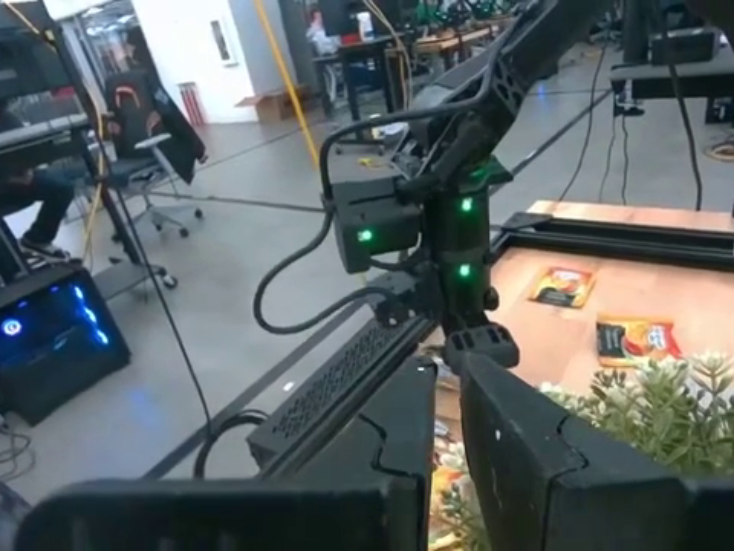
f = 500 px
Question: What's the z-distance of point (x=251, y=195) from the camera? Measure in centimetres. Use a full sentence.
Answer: Point (x=251, y=195) sits 429.7 centimetres from the camera.

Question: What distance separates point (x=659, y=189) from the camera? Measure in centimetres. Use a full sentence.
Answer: The estimated depth of point (x=659, y=189) from the camera is 272.5 centimetres.

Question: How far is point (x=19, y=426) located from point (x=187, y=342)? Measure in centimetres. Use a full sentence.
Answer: Measured point to point, point (x=19, y=426) and point (x=187, y=342) are 72.2 centimetres apart.

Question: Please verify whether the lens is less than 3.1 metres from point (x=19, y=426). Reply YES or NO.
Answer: YES

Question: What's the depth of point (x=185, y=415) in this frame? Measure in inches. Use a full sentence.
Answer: Point (x=185, y=415) sits 76.0 inches from the camera.

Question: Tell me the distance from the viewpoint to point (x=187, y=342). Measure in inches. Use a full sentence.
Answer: Point (x=187, y=342) is at a depth of 95.5 inches.

